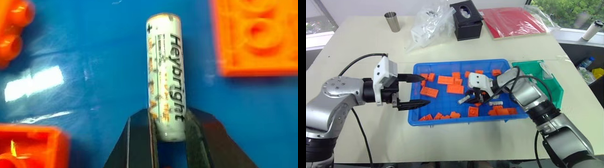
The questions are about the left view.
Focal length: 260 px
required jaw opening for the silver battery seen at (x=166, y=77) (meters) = 0.014
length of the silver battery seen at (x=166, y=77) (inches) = 2.0
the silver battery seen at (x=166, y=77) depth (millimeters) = 99
